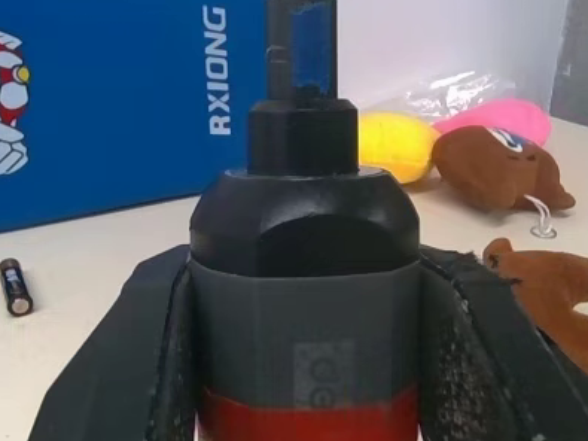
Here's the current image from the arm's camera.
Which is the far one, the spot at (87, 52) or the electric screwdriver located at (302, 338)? spot at (87, 52)
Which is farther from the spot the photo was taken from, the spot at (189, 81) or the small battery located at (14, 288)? spot at (189, 81)
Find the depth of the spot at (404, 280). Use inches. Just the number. 3.3
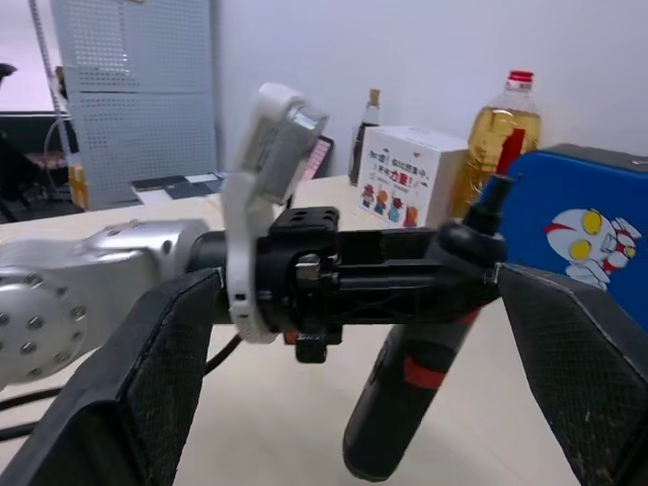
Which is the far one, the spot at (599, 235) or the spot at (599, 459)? spot at (599, 235)
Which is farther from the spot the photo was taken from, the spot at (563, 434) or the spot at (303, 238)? spot at (303, 238)
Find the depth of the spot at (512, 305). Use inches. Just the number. 3.8
